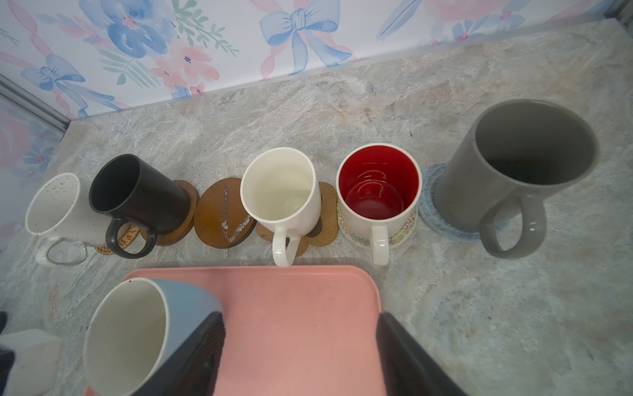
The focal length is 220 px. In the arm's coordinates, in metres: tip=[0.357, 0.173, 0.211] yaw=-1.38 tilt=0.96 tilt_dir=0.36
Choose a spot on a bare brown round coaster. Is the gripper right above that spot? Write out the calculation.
Bare brown round coaster: at (222, 213)
Spot straight below the gripper: (341, 322)
Offset right in the picture ~ -0.179 m
Offset up in the picture ~ 0.145 m
Picture right, in the arm's axes = (cos(yaw), sin(yaw)) = (cos(-1.38), sin(-1.38)) = (0.190, -0.982)
Picture up, in the arm's axes = (-sin(yaw), cos(yaw)) = (0.982, 0.190)
Move = offset right * picture right + offset up * picture up = -0.179 * (0.190, -0.982) + 0.145 * (0.982, 0.190) = (0.108, 0.203) m
New position = tip + move = (0.357, 0.173) + (0.108, 0.203) = (0.465, 0.376) m
Length of the move = sqrt(0.108**2 + 0.203**2) = 0.230 m
Lined up (within 0.02 m)? 0.230 >= 0.02, so no
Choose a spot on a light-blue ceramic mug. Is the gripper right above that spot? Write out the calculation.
Light-blue ceramic mug: at (185, 302)
Spot straight below the gripper: (341, 322)
Offset right in the picture ~ -0.137 m
Offset up in the picture ~ 0.015 m
Picture right, in the arm's axes = (cos(yaw), sin(yaw)) = (cos(-1.38), sin(-1.38)) = (0.190, -0.982)
Picture up, in the arm's axes = (-sin(yaw), cos(yaw)) = (0.982, 0.190)
Move = offset right * picture right + offset up * picture up = -0.137 * (0.190, -0.982) + 0.015 * (0.982, 0.190) = (-0.011, 0.137) m
New position = tip + move = (0.357, 0.173) + (-0.011, 0.137) = (0.346, 0.310) m
Length of the move = sqrt((-0.011)**2 + 0.137**2) = 0.137 m
Lined up (within 0.02 m)? 0.137 >= 0.02, so no
